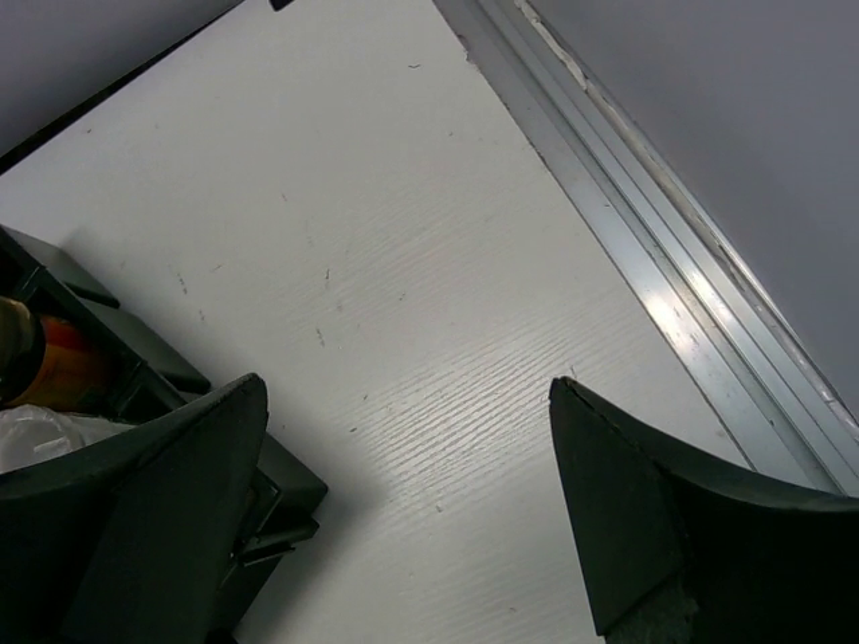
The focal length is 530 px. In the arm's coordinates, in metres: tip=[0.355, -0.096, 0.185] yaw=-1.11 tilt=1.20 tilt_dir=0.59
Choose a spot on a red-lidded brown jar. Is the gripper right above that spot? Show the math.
Red-lidded brown jar: pixel (51, 368)
Where the gripper would land: (511, 439)
Error right in the image ≈ -0.236 m
Error up in the image ≈ 0.035 m
Image right, in the arm's axes = (cos(yaw), sin(yaw)) = (cos(-1.11), sin(-1.11)) = (0.445, -0.896)
Image up, in the arm's axes = (-sin(yaw), cos(yaw)) = (0.896, 0.445)
Move = error right · image right + error up · image up = -0.236 · (0.445, -0.896) + 0.035 · (0.896, 0.445) = (-0.074, 0.227) m
Target = tip + move = (0.355, -0.096) + (-0.074, 0.227) = (0.281, 0.131) m
Distance to move = √((-0.074)² + 0.227²) = 0.239 m
Lined up (within 0.02 m)? 0.239 ≥ 0.02, so no
